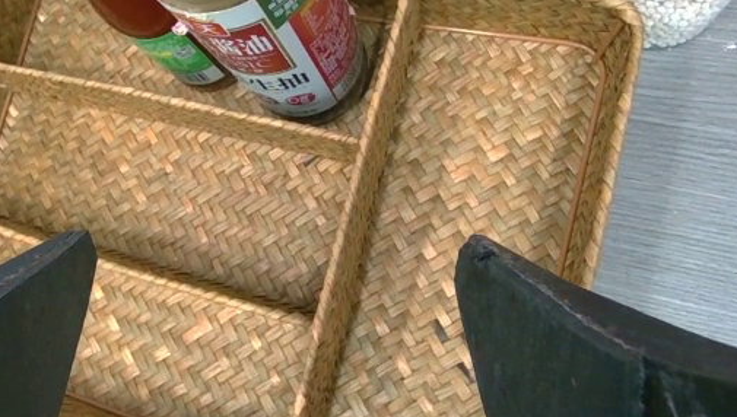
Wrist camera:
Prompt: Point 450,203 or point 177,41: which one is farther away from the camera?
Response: point 450,203

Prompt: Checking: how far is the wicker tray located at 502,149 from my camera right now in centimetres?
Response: 33

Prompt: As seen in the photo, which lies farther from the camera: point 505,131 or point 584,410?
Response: point 505,131

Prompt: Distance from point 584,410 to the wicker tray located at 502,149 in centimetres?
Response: 25

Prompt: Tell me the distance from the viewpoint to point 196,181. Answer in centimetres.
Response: 36

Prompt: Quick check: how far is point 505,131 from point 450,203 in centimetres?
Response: 5

